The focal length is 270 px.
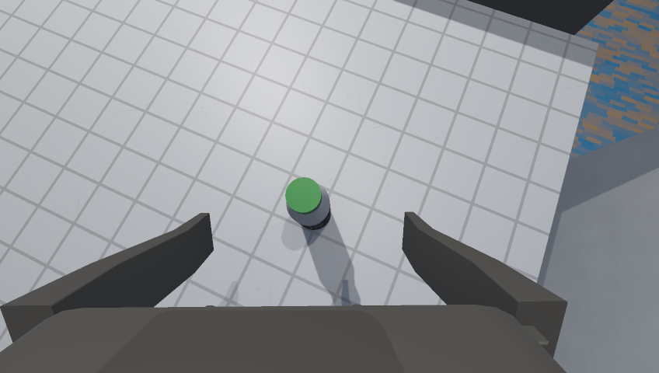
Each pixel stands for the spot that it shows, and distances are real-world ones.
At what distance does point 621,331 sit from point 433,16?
58.1 centimetres

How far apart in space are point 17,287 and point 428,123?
0.580 meters

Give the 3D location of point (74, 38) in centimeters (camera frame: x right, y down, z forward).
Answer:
(-40.3, -23.4, 42.2)

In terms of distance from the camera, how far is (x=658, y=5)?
1.220m

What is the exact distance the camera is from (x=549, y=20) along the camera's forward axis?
1.631ft

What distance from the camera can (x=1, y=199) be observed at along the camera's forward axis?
0.365 meters

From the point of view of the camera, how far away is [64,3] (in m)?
0.437

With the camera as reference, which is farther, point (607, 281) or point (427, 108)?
point (607, 281)

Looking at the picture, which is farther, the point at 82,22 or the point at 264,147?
the point at 82,22

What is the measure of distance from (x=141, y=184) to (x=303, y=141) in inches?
9.02

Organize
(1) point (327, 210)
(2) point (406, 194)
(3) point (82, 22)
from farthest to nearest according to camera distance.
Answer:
(3) point (82, 22), (2) point (406, 194), (1) point (327, 210)

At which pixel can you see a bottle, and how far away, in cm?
(307, 202), 22.1 cm

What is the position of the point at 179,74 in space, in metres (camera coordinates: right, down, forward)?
(-0.227, -0.169, 0.404)

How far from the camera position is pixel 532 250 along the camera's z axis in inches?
13.33

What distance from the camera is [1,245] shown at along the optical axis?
1.152 feet

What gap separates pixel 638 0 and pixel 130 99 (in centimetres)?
204.2

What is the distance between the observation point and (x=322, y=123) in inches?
15.05

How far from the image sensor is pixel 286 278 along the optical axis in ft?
1.102
